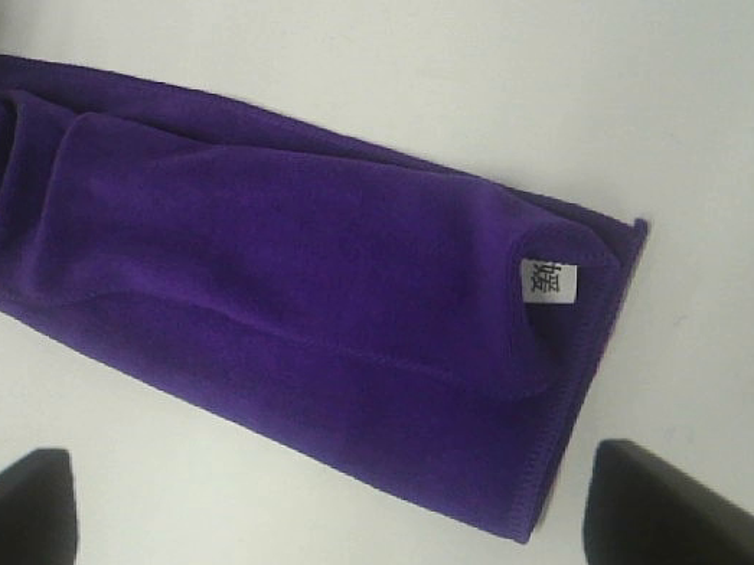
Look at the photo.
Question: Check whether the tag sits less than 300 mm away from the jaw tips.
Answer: Yes

